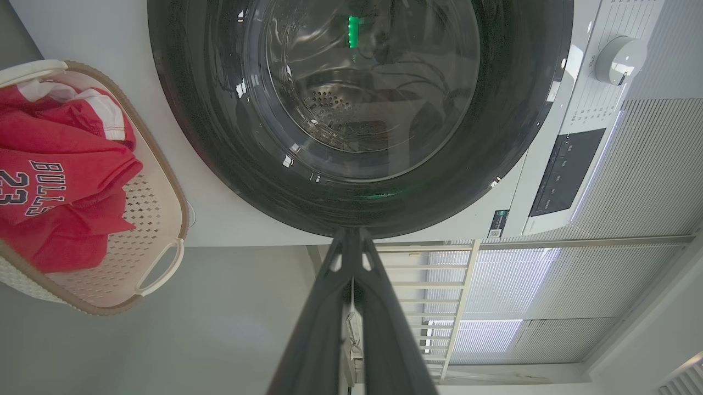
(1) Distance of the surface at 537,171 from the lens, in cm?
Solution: It's about 42.1 cm away.
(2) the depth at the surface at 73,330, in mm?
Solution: 395 mm, roughly.
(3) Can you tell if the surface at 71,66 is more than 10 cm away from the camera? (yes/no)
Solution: Yes
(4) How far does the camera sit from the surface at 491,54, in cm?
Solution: 31.7 cm from the camera.
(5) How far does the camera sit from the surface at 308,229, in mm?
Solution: I'd estimate 444 mm.
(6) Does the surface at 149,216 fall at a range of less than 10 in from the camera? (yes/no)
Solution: No
